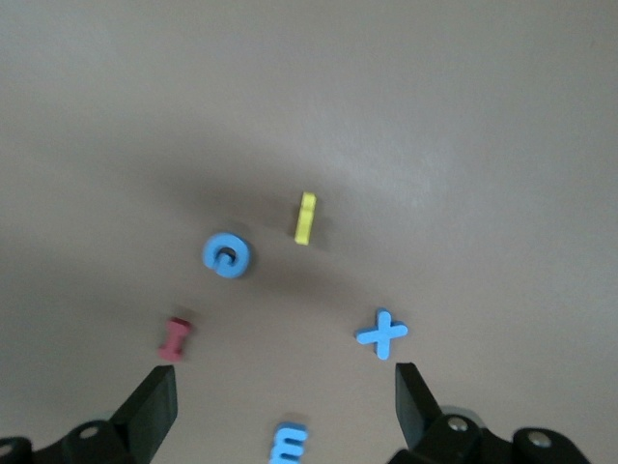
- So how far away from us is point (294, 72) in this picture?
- I'd say 25.8 cm.
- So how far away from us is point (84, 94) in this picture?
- I'd say 26.1 cm.
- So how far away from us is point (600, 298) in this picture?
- I'd say 28.2 cm.
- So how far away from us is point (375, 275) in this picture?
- I'd say 28.1 cm.
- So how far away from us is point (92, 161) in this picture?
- I'd say 26.9 cm.
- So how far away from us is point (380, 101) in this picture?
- I'd say 26.1 cm.
